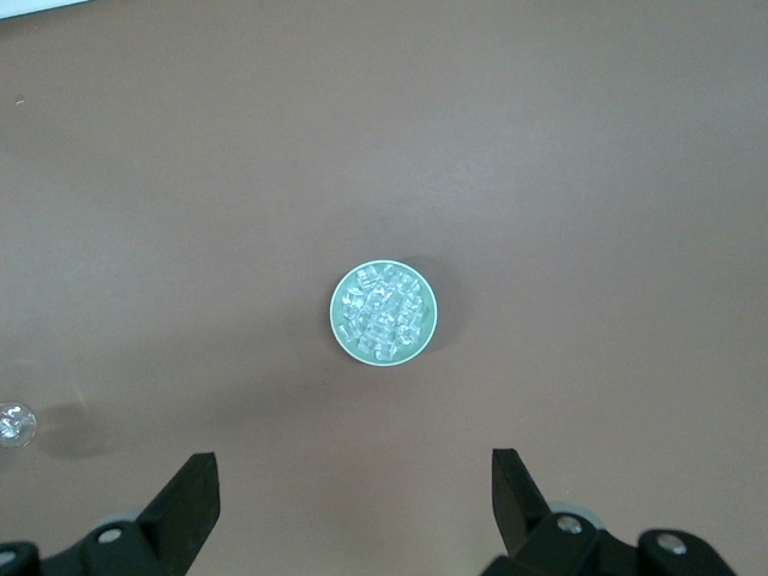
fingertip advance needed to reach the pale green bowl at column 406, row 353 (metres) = 0.43
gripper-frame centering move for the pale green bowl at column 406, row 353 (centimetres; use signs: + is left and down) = -4, 7
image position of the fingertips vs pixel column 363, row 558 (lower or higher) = higher
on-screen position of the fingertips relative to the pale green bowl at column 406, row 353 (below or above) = below
